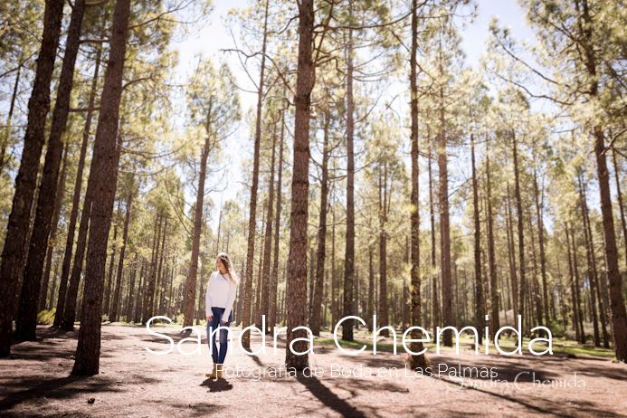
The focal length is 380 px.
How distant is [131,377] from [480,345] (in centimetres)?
1487

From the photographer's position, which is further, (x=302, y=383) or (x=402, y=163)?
(x=402, y=163)

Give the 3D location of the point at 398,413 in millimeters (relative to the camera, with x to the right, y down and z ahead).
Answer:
(897, 2161, 3955)

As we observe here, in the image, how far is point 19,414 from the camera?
126 inches

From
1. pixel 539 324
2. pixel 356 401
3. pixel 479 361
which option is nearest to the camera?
pixel 356 401

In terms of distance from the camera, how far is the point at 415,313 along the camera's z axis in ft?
25.3

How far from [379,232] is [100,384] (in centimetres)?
1108

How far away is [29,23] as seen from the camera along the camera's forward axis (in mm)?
10391

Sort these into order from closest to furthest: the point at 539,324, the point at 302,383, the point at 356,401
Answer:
the point at 356,401, the point at 302,383, the point at 539,324

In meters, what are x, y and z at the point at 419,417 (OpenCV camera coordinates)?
(1.08, 2.14, 3.84)

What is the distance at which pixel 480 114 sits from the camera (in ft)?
54.5

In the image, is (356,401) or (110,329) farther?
(110,329)

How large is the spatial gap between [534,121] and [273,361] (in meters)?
9.51

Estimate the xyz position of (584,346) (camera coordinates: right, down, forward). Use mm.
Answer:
(15018, 7584, 20750)

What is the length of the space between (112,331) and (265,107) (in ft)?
36.0

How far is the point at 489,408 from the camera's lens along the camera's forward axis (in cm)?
440

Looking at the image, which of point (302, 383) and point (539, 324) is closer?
point (302, 383)

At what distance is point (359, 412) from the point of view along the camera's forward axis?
3.97 metres

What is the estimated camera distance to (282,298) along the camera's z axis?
4666cm

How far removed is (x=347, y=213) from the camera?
14.7m

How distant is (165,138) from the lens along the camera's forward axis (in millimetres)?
9711

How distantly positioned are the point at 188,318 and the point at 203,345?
16.2 feet

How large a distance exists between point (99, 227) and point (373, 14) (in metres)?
7.85
